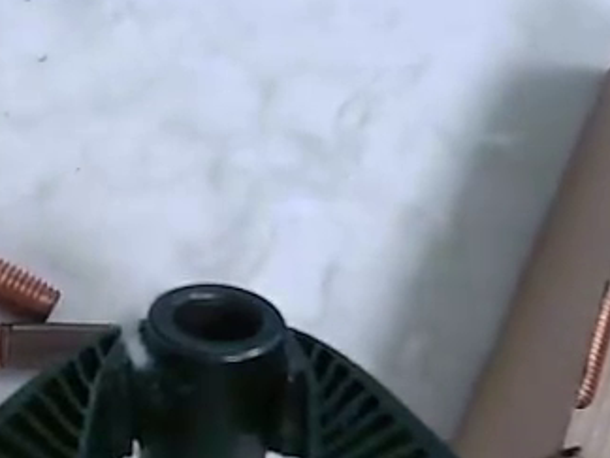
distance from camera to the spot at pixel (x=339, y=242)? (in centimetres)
Its depth is about 20.9 cm.

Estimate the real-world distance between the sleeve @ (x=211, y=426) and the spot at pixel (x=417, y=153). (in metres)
I'd say 0.128 m.

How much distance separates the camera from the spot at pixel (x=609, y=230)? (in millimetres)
It's about 183 mm away.

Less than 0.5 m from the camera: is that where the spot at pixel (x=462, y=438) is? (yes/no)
Yes

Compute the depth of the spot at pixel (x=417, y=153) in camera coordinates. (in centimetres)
Somewhere near 22.7 cm.

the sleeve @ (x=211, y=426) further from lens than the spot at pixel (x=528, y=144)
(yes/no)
No

